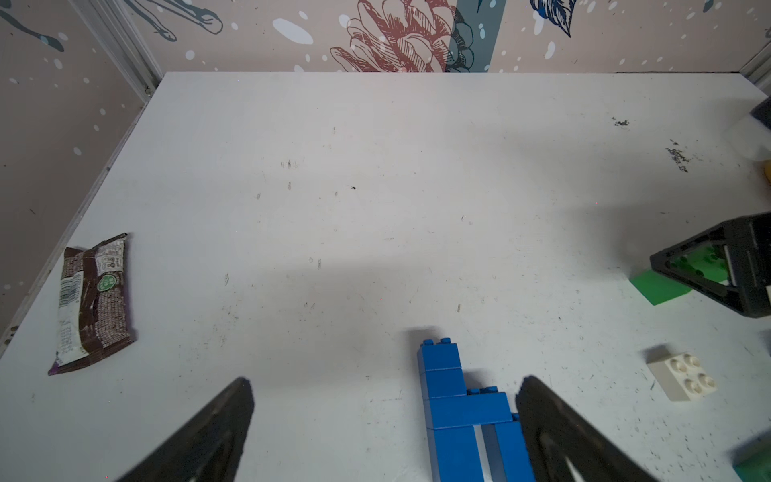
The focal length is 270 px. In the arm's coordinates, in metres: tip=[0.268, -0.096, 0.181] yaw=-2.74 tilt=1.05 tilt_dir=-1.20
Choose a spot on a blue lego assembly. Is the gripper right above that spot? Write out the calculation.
Blue lego assembly: pixel (459, 409)
Spot straight below the gripper: (371, 410)
Error right in the picture ~ 0.068 m
Error up in the picture ~ -0.001 m
Picture right, in the arm's axes = (cos(yaw), sin(yaw)) = (cos(-2.74), sin(-2.74)) = (-0.920, -0.391)
Picture up, in the arm's axes = (-sin(yaw), cos(yaw)) = (0.391, -0.920)
Move = error right * picture right + error up * picture up = 0.068 * (-0.920, -0.391) + (-0.001) * (0.391, -0.920) = (-0.063, -0.026) m
Goal = tip + move = (0.268, -0.096) + (-0.063, -0.026) = (0.205, -0.122) m
Distance to move = sqrt((-0.063)**2 + (-0.026)**2) = 0.068 m
Lined up (within 0.02 m)? 0.068 >= 0.02, so no
